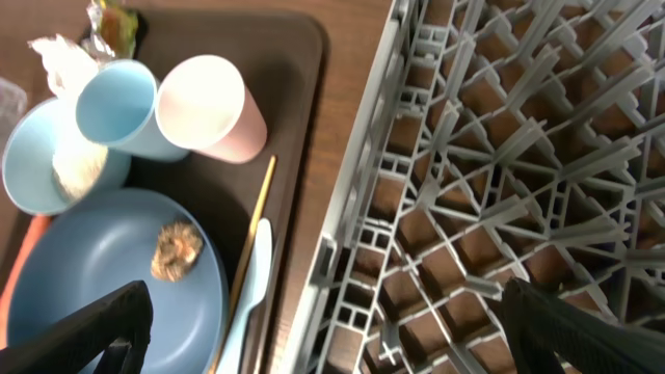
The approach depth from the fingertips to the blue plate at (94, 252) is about 0.198 metres.
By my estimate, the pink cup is 0.313 metres from the camera.
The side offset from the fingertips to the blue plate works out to 0.233 metres to the left.
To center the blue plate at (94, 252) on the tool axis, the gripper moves 0.233 metres to the left and 0.126 metres down.
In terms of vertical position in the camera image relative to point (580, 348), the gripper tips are further up.
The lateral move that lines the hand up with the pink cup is 0.111 metres to the left.
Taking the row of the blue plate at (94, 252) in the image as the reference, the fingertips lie below it.
